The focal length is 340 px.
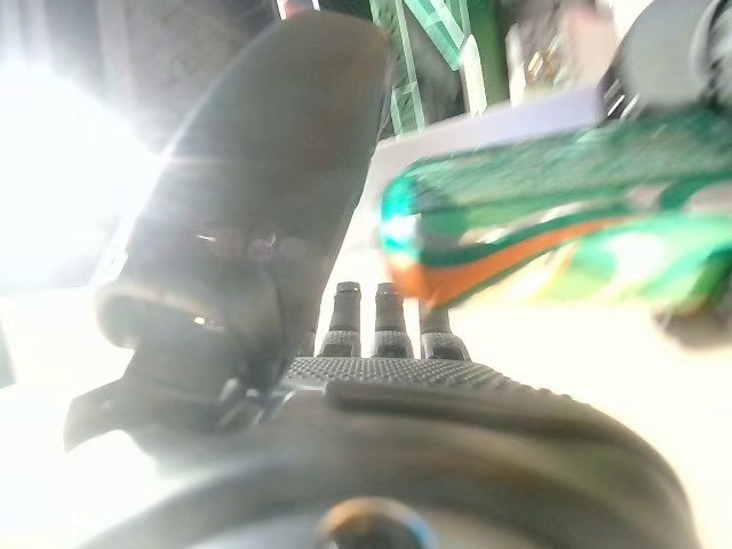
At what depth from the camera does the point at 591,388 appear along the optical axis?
0.255 m

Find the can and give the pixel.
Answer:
(549, 217)
